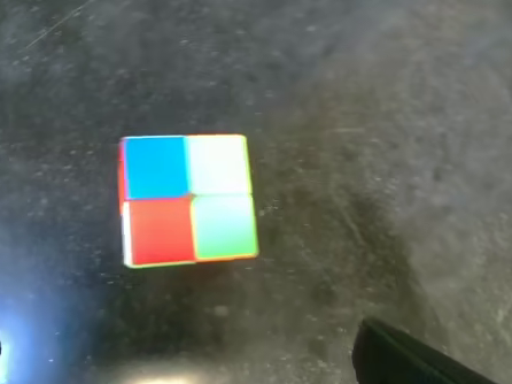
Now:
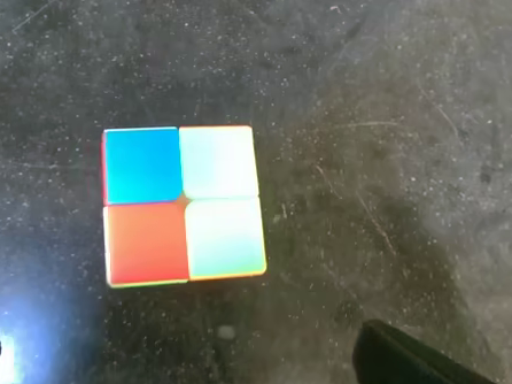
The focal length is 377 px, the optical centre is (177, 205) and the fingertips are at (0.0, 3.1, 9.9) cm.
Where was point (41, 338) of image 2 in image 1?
[61, 319]
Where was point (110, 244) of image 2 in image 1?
[130, 232]
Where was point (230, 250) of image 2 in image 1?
[228, 236]
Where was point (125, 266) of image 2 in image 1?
[143, 250]
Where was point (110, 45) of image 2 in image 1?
[116, 60]
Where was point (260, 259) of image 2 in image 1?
[252, 244]
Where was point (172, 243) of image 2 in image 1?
[180, 231]
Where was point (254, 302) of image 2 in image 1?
[242, 284]
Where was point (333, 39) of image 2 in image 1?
[310, 57]
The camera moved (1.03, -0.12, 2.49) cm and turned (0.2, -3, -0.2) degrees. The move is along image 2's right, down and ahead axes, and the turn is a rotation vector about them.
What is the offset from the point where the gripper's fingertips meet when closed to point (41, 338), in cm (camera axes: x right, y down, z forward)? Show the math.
In image 1: (61, 319)
Lens distortion: small
Without the rotation = (61, 319) rotated by (-0.2, 3, 0.2) degrees = (82, 318)
Parallax in x = 82 - 41 = 41 px
Pixels from centre = 82 - 177 = -95 px
Depth = (focal length · move right - pixels from centre · move ahead) / parallax = (377 · 1.03 - (-95) · 2.49) / 41 = (388.31 - (-236.55)) / 41 = 624.86 / 41 = 15.2 cm
Right of the camera = (x - centre x) · depth / focal length = (41 - 177) · 15.2 / 377 = -5.5 cm
Down from the camera = (y - centre y) · depth / focal length = (338 - 205) · 15.2 / 377 = 5.4 cm
From the fingertips = (right, down, depth) - fingertips = (-5.5, 5.4, 15.2) - (0.0, 3.1, 9.9) = (-5.5, 2.3, 5.3) cm
Is that point where the fingertips would close? no
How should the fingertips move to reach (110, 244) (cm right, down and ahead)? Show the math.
In image 1: (130, 232)
Lens distortion: small
Without the rotation = (130, 232) rotated by (-0.2, 3, 0.2) degrees = (150, 233)
Parallax in x = 150 - 110 = 40 px
Pixels from centre = 150 - 177 = -27 px
Depth = (focal length · move right - pixels from centre · move ahead) / parallax = (377 · 1.03 - (-27) · 2.49) / 40 = (388.31 - (-67.23)) / 40 = 455.54 / 40 = 11.4 cm
Right of the camera = (x - centre x) · depth / focal length = (110 - 177) · 11.4 / 377 = -2.0 cm
Down from the camera = (y - centre y) · depth / focal length = (244 - 205) · 11.4 / 377 = 1.2 cm
From the fingertips = (right, down, depth) - fingertips = (-2.0, 1.2, 11.4) - (0.0, 3.1, 9.9) = (-2.0, -1.9, 1.5) cm
Is that point where the fingertips would close? no
